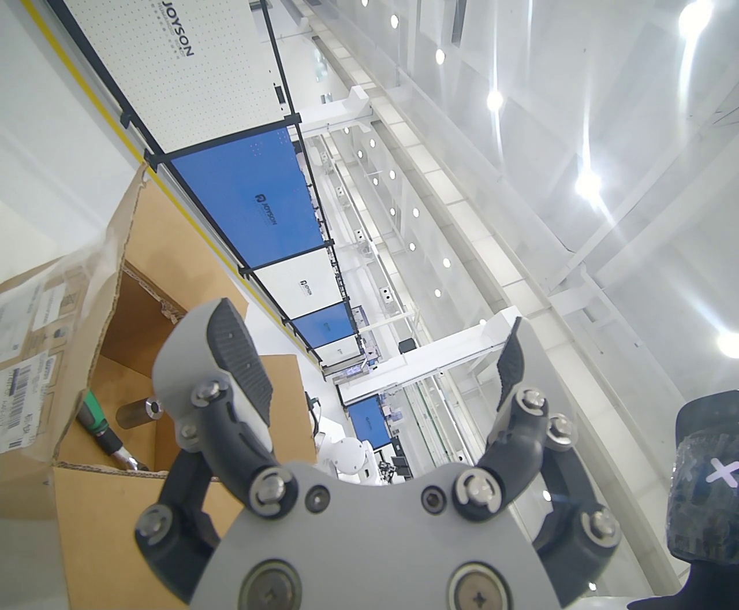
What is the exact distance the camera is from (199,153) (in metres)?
2.131

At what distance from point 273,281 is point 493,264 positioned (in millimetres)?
4780

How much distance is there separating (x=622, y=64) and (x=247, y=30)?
4.662 metres

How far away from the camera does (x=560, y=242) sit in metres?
5.117

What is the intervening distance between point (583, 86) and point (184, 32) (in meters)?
5.121

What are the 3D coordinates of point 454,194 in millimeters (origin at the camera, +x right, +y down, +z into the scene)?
(1986, -2817, 6994)

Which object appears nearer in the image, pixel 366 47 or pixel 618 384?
pixel 618 384

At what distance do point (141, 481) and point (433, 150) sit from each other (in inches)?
338.33

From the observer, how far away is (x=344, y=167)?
8929 millimetres

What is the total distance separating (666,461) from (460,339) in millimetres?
4303

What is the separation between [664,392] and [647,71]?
4.739 meters

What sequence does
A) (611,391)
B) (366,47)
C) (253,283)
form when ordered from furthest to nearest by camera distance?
(366,47), (611,391), (253,283)

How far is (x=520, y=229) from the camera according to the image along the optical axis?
5.861 metres

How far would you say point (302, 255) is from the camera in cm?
349.5

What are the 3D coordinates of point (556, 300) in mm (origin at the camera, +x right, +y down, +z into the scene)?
(3484, -103, 5290)

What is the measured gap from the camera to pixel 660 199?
11.374ft

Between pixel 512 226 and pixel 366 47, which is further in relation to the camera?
pixel 366 47

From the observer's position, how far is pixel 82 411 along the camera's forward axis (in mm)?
331

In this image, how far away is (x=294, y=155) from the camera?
2.415 metres

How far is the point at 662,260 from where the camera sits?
3.683 meters

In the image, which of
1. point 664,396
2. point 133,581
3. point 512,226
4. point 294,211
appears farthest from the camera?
point 512,226

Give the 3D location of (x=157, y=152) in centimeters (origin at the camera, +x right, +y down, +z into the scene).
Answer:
(-168.5, -117.0, 200.8)

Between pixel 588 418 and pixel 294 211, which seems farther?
pixel 588 418
